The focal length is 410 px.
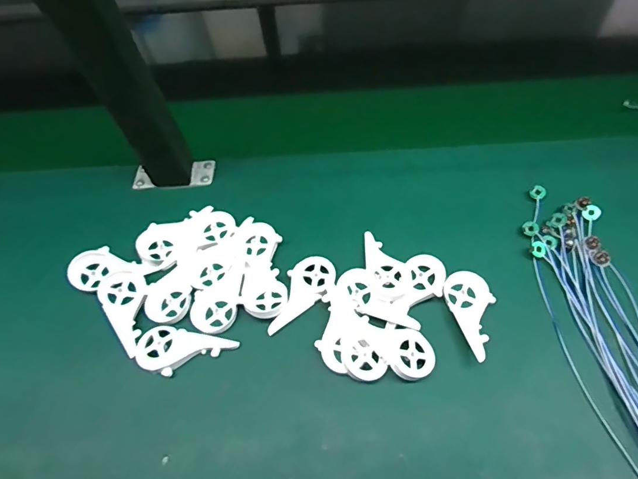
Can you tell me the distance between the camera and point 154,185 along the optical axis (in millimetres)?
540

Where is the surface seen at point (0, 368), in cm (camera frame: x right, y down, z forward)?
(-31.3, 12.7, 43.0)

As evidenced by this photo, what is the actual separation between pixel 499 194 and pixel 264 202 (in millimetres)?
286

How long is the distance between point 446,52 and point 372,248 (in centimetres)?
130.0

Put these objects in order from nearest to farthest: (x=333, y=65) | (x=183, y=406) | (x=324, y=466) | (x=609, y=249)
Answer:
(x=324, y=466) → (x=183, y=406) → (x=609, y=249) → (x=333, y=65)

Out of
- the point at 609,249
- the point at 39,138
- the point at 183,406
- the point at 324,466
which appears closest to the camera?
the point at 324,466

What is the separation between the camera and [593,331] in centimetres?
38.2

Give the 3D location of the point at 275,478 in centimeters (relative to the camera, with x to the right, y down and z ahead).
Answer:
(-3.5, 19.9, 34.7)

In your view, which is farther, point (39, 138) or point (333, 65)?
point (333, 65)

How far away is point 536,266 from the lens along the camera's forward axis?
1.405 ft

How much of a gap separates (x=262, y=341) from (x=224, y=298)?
0.07 meters

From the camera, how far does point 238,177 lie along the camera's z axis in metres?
0.54

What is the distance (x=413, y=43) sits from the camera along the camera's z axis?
1.45 m

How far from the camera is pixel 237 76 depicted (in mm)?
1402

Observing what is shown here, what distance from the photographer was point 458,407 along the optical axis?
36.1 cm

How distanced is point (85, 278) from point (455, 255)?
0.41 m

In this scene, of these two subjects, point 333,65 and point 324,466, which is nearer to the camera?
point 324,466

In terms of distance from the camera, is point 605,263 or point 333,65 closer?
point 605,263

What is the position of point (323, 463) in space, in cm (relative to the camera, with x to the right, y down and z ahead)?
(0.5, 19.0, 35.0)

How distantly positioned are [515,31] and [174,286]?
4.940ft

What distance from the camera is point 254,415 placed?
378mm

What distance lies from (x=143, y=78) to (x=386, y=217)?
0.955 feet

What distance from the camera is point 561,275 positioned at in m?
0.42
